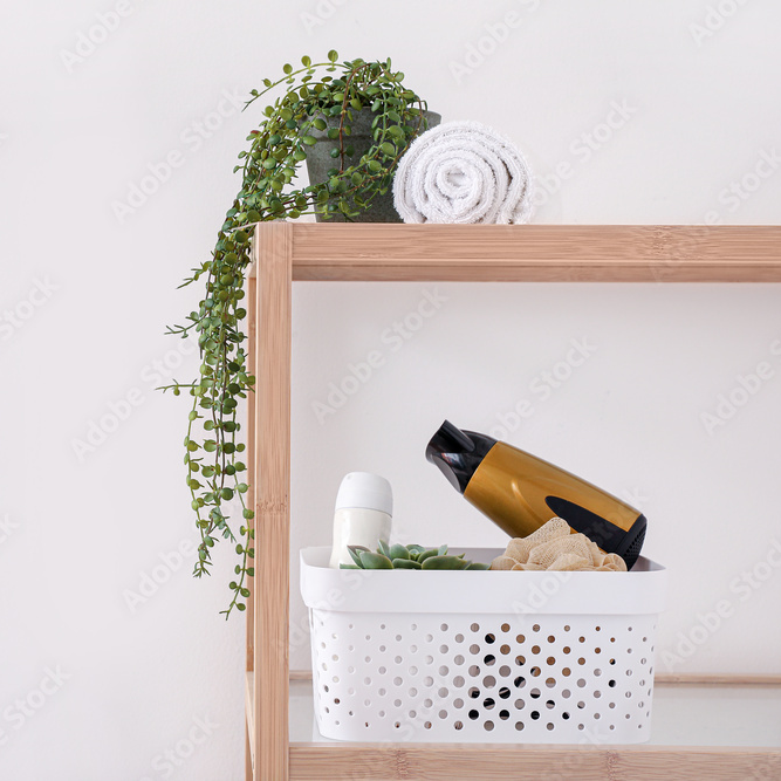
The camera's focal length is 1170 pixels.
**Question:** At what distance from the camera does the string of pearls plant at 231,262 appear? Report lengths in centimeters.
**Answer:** 93.2

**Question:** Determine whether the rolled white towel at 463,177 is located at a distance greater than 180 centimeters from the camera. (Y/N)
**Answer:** N

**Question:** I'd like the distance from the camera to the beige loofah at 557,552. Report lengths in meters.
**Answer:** 0.829

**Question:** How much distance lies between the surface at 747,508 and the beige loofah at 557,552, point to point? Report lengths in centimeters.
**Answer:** 35.7

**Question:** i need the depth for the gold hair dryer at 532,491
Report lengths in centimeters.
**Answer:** 90.2

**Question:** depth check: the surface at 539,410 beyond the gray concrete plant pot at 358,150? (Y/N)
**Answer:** Y

